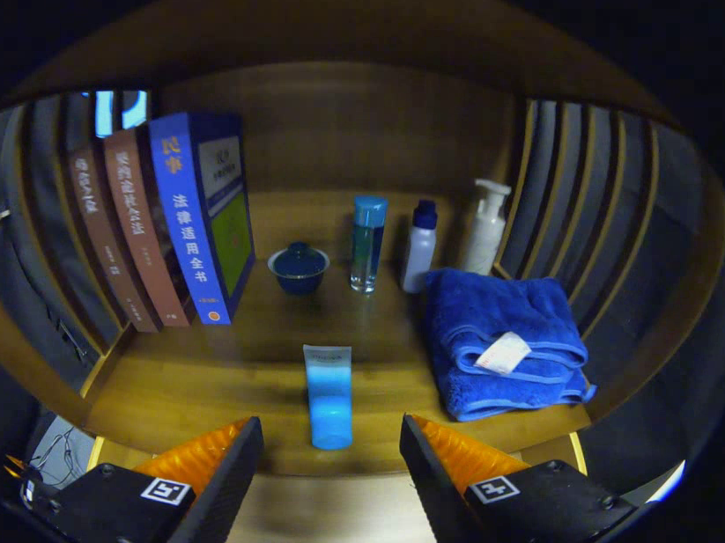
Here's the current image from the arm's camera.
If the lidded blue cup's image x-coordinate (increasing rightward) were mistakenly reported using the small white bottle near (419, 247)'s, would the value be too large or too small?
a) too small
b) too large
b) too large
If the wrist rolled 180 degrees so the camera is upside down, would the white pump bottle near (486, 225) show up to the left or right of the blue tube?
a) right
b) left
b) left
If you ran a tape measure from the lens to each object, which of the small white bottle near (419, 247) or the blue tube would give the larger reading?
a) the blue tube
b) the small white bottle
b) the small white bottle
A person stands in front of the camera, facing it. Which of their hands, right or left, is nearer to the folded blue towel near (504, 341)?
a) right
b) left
b) left
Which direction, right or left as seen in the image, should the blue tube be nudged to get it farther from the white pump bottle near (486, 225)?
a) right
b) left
b) left
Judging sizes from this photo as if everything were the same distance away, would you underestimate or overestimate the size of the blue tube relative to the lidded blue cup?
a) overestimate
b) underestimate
a) overestimate
